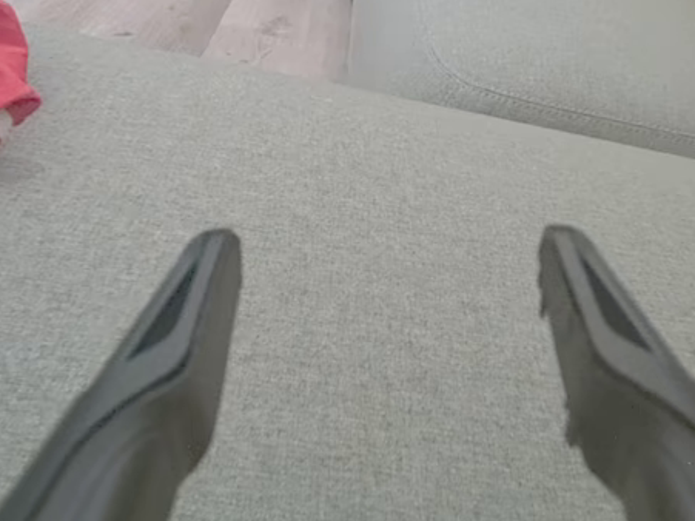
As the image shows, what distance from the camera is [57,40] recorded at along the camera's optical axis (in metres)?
0.44

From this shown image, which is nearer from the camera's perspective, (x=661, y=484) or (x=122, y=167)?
(x=661, y=484)

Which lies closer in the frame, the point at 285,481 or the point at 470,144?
the point at 285,481

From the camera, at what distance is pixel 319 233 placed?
0.31m

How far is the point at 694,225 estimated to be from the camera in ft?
1.25

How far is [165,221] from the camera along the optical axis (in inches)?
11.70

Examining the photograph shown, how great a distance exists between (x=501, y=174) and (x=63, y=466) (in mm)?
339

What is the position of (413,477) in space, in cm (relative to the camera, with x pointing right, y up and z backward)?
(2.0, -6.3, -22.7)

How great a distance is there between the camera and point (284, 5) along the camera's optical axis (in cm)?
171.6

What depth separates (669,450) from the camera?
0.07 meters

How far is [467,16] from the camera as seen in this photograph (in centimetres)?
74.1

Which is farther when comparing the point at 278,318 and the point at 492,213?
the point at 492,213

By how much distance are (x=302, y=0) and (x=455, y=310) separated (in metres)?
1.63

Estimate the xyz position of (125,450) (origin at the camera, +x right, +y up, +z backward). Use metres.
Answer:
(-0.021, -0.018, -0.074)

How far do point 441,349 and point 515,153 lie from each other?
189 mm

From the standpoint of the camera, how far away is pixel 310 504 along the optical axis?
0.703ft

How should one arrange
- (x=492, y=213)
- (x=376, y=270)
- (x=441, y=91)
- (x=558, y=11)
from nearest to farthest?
(x=376, y=270)
(x=492, y=213)
(x=441, y=91)
(x=558, y=11)

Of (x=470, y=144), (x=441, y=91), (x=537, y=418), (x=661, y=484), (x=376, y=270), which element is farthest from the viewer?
(x=441, y=91)

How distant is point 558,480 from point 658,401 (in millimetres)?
171

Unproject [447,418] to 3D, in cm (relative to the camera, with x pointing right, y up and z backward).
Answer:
(3.2, -5.0, -24.5)

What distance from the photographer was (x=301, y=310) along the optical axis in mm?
271

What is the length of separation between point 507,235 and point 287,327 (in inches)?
4.75
